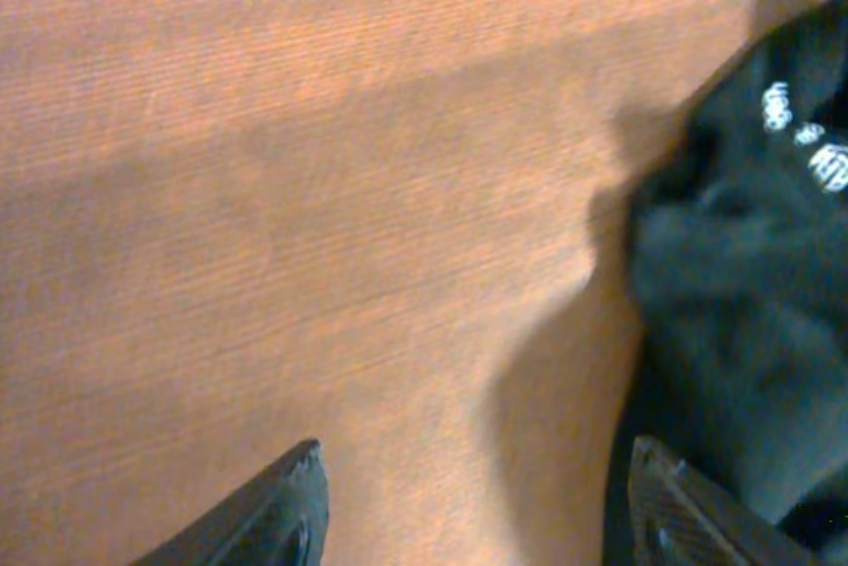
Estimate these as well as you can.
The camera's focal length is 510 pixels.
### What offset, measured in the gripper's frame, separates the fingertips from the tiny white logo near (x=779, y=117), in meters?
0.142 m to the right; 0.037 m up; 0.181 m forward

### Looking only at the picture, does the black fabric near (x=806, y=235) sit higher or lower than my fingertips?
higher

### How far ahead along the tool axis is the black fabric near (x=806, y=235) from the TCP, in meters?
0.159 m

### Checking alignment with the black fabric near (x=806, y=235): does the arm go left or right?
right

